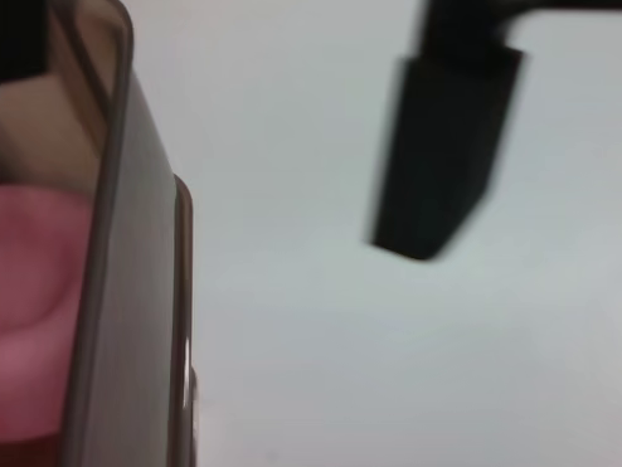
Could you estimate how far the spot at pixel (272, 209) is from the camera (centimeters)? Answer in a sentence.

The depth of the spot at pixel (272, 209) is 46.5 cm.

whats closer to the camera the spot at pixel (544, 66) or the spot at pixel (325, 427)
Answer in a sentence.

Looking at the spot at pixel (544, 66) and the spot at pixel (325, 427), the camera sits closer to the spot at pixel (325, 427).

Using depth, how far is the spot at pixel (390, 40) from the spot at pixel (552, 302) (centimeters)? Answer in a sentence.

The direct distance between the spot at pixel (390, 40) and the spot at pixel (552, 302) works out to 20.8 cm.

